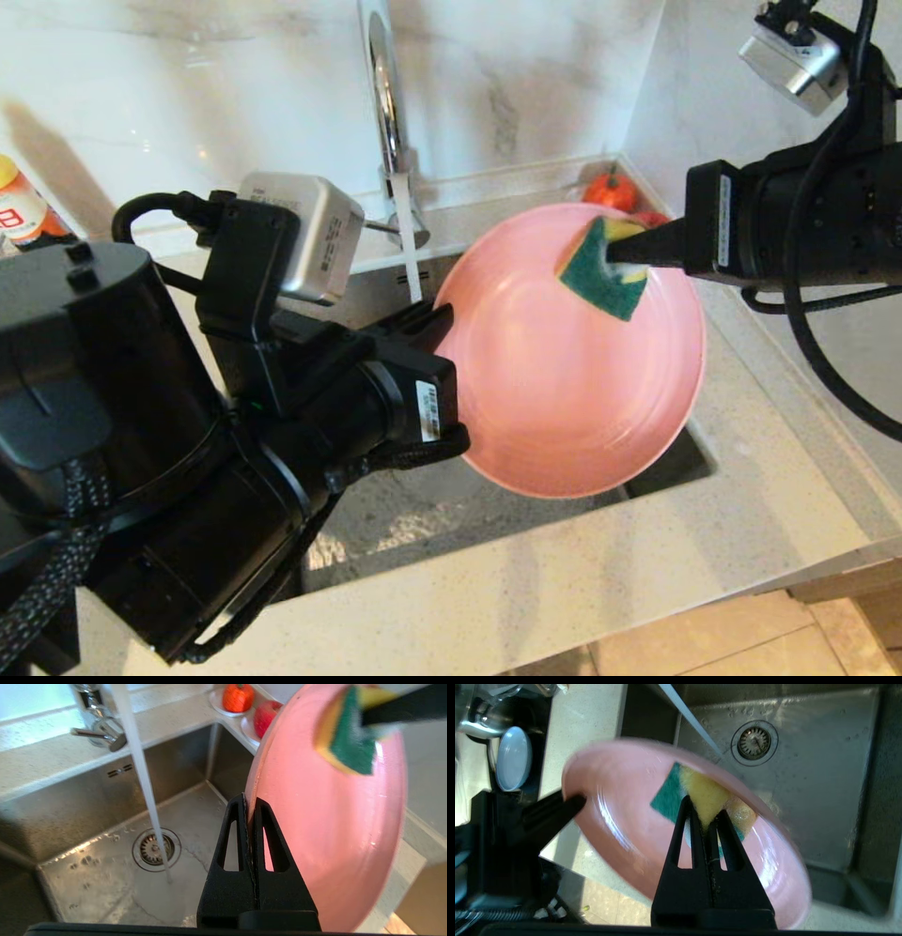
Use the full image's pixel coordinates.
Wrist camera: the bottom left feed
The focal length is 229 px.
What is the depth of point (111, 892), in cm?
50.0
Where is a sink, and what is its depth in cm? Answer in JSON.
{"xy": [105, 831], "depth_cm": 55.8}
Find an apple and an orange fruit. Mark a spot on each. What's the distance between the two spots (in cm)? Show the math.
Apple: at (265, 716), depth ≈ 49.4 cm
Orange fruit: at (239, 698), depth ≈ 53.0 cm
Difference in the image plane ≈ 8.1 cm
Depth difference = 53.0 - 49.4 = 3.6 cm
Total distance = sqrt(difference in the image plane^2 + depth difference^2) = sqrt(8.1^2 + 3.6^2) = 8.9 cm
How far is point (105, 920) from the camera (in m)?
0.470
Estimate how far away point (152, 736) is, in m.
0.478
